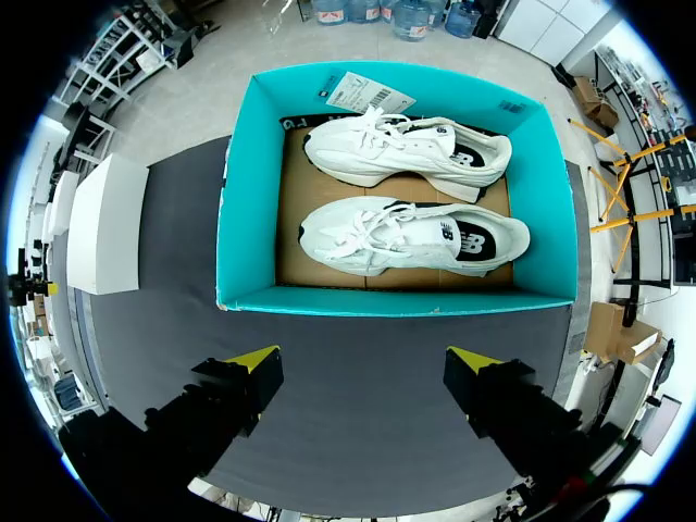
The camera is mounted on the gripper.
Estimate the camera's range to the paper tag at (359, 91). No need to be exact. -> 0.24m
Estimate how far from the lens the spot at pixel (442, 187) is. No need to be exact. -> 0.32m
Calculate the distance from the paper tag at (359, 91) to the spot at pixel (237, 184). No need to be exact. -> 0.20m
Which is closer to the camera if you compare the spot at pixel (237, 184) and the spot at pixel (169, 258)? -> the spot at pixel (237, 184)
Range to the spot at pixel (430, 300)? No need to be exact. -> 0.24m
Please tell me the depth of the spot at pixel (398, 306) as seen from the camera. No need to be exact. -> 0.21m
